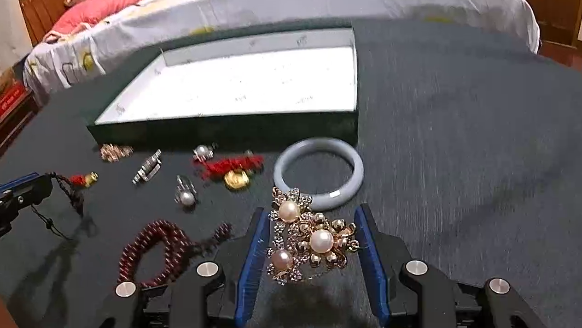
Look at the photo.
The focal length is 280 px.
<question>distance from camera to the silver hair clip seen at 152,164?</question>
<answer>9.6 inches</answer>
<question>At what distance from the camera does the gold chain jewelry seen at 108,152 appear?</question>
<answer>10.5 inches</answer>
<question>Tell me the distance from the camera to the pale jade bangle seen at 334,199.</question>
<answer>7.5 inches</answer>
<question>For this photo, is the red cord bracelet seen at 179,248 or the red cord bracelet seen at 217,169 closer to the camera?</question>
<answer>the red cord bracelet seen at 179,248</answer>
